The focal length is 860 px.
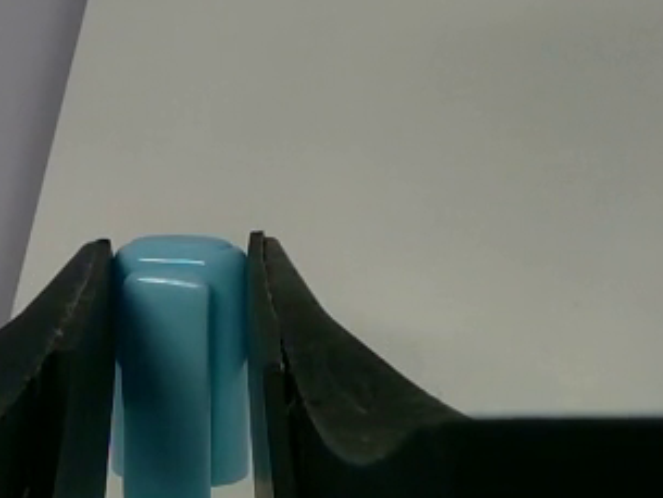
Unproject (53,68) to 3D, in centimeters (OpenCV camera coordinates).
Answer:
(-23.0, -14.9, 68.2)

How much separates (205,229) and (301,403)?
0.436 metres

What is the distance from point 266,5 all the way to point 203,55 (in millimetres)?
59

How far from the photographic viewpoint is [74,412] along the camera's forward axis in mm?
96

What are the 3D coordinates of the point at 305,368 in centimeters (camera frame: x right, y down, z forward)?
(-0.3, 1.2, 9.3)

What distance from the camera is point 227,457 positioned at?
143 mm

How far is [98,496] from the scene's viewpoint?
11.5 cm

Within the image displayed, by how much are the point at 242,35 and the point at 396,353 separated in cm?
23.1

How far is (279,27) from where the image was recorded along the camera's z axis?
50.5cm

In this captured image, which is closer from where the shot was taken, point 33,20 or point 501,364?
point 501,364

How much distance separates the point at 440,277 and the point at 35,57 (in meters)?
0.428

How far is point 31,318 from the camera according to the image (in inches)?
4.18

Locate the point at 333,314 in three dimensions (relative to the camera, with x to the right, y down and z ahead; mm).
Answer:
(0, 32, 437)

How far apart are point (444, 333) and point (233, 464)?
25.9 centimetres

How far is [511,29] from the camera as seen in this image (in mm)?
400

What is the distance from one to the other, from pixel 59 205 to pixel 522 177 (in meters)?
0.375

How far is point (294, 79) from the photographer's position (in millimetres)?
487

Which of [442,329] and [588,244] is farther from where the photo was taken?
[442,329]

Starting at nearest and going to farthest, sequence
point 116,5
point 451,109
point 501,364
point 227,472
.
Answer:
point 227,472 → point 501,364 → point 451,109 → point 116,5

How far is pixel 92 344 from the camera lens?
0.358ft

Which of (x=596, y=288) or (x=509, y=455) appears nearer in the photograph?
(x=509, y=455)

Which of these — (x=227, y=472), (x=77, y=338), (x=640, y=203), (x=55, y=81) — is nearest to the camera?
(x=77, y=338)

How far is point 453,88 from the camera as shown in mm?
415
